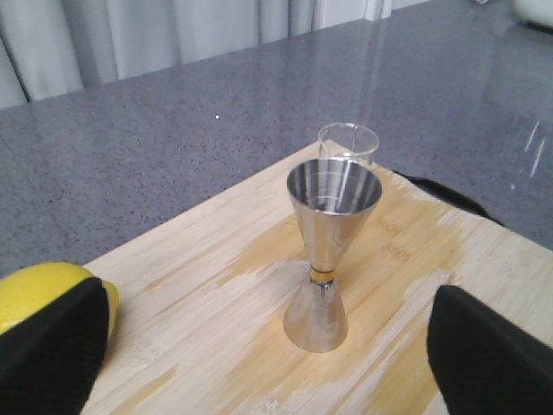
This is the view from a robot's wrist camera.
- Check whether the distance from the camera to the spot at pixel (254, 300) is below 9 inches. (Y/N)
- N
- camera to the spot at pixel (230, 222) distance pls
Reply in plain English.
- Approximately 14.4 inches.
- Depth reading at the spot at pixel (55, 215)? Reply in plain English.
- Estimated at 15.4 inches.
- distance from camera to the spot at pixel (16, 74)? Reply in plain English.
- It's 21.0 inches away.
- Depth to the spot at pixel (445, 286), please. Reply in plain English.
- I'd estimate 4.5 inches.
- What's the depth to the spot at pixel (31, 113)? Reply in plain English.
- That's 20.5 inches.
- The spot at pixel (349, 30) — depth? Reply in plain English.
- 31.4 inches, roughly.
